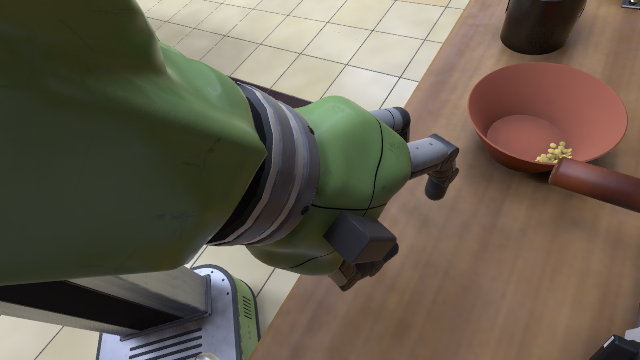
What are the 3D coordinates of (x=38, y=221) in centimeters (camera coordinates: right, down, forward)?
(-5.1, 0.8, 5.9)

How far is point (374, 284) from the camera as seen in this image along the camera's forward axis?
0.34m

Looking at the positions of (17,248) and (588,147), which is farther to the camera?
(588,147)

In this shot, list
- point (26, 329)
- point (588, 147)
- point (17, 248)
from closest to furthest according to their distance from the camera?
1. point (17, 248)
2. point (588, 147)
3. point (26, 329)

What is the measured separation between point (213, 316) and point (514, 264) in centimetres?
89.4

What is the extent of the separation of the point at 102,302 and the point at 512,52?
3.143 feet

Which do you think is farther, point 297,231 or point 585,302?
point 585,302

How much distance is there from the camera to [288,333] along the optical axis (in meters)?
0.33

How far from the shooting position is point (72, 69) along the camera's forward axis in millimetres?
50

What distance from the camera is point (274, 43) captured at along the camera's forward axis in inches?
83.05

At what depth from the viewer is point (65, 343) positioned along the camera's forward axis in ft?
4.22

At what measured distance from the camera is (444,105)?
454 millimetres

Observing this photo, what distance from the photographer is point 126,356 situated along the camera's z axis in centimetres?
96.2

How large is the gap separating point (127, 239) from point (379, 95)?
1.70 metres

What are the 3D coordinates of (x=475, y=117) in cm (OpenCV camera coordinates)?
(18.4, -7.4, 38.1)

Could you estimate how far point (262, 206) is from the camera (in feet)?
0.33

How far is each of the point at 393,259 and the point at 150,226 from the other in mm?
312

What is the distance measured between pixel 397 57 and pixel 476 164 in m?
1.58

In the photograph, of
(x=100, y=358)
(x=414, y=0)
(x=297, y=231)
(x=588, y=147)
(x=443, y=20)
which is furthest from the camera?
(x=414, y=0)

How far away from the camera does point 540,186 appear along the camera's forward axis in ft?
1.20

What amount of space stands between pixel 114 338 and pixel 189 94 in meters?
1.22

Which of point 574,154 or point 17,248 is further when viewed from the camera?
point 574,154

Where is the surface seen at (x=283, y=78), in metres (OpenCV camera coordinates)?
(-0.216, -0.600, 1.902)
